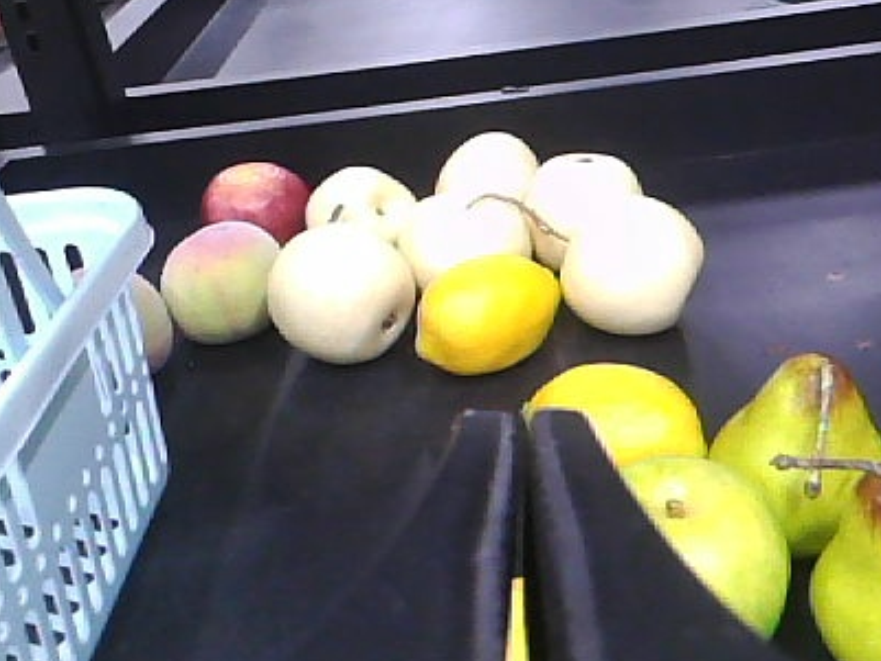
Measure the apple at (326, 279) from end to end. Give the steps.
True size ≈ 8.6 cm
Endpoints: (289, 242), (391, 344)
Size in the image = sqrt((391 - 289)^2 + (344 - 242)^2) = 144 px
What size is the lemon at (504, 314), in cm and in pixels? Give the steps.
True size ≈ 7.9 cm
Endpoints: (418, 314), (554, 314)
Size in the image = 554 - 418 = 136 px
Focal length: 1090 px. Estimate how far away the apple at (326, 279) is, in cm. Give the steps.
Depth = focal length * true size / size in the image = 1090 * 8.6 / 144 = 65.1 cm
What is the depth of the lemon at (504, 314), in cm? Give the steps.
Depth = focal length * true size / size in the image = 1090 * 7.9 / 136 = 63.3 cm
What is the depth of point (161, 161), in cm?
86.0
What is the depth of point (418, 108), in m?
0.850
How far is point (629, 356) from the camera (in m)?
0.626
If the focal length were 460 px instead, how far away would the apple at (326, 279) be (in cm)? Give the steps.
Depth = focal length * true size / size in the image = 460 * 8.6 / 144 = 27.5 cm
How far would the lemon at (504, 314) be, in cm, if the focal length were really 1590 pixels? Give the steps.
Depth = focal length * true size / size in the image = 1590 * 7.9 / 136 = 92.4 cm
